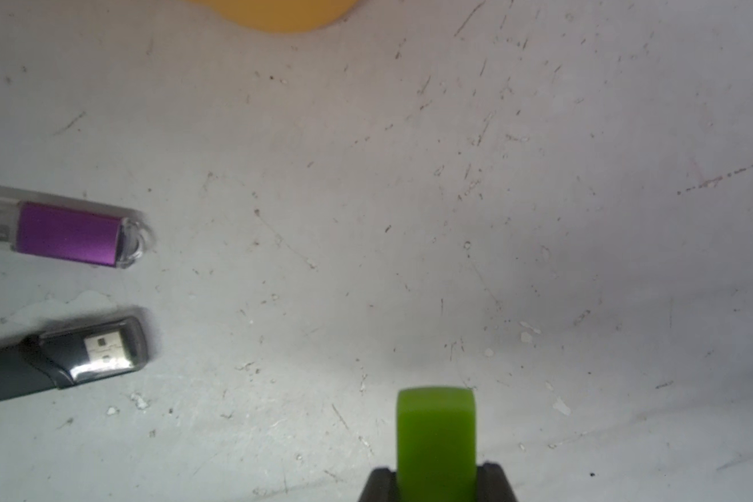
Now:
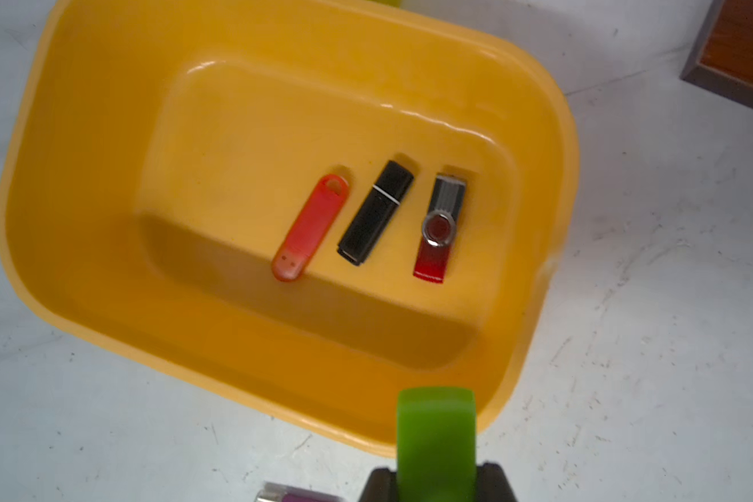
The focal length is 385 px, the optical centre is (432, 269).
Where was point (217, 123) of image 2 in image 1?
out of view
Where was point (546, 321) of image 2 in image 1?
out of view
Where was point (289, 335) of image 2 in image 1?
out of view
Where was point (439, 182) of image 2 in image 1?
out of view
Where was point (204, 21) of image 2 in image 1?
out of view
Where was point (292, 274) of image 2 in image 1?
out of view
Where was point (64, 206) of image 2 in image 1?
out of view
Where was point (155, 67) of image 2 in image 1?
out of view
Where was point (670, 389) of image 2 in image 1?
[590, 82]
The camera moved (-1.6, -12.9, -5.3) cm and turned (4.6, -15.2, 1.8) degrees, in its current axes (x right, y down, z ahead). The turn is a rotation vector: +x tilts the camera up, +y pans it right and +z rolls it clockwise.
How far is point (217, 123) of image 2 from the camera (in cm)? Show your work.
Match in image 1: out of view, so can't triangulate
Depth ≈ 23.5 cm
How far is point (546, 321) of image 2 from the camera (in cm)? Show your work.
Match in image 1: out of view, so can't triangulate
Depth ≈ 21.5 cm
